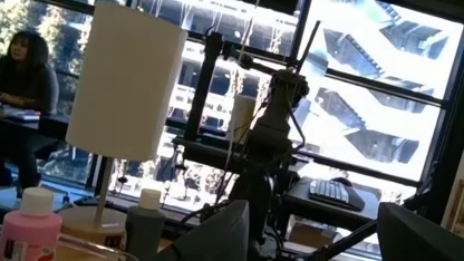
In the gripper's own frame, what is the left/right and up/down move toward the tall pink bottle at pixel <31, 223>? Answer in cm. It's 25.1 cm to the left and 12.7 cm down in the gripper's frame.
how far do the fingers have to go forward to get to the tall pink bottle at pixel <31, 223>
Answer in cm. Approximately 20.7 cm.
